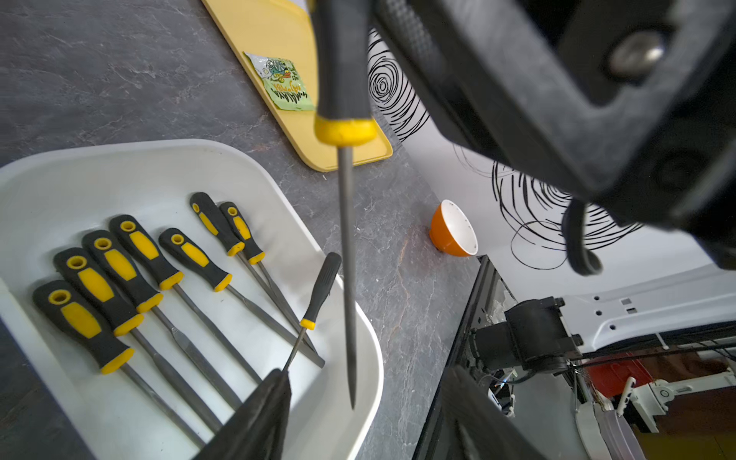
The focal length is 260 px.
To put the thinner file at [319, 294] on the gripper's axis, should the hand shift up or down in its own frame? Down.
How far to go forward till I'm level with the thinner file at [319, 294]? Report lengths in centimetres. 10.3 cm.
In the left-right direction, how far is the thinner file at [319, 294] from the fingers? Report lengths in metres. 0.037 m to the left.
